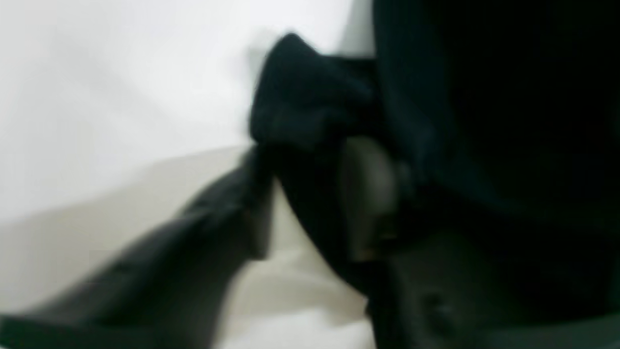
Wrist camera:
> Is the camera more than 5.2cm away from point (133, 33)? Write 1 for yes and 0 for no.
1
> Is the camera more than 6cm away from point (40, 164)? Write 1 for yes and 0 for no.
1
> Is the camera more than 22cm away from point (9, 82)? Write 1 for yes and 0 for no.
0
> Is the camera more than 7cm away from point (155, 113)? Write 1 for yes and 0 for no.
1
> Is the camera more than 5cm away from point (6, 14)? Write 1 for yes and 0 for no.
1
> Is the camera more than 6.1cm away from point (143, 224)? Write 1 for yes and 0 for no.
1
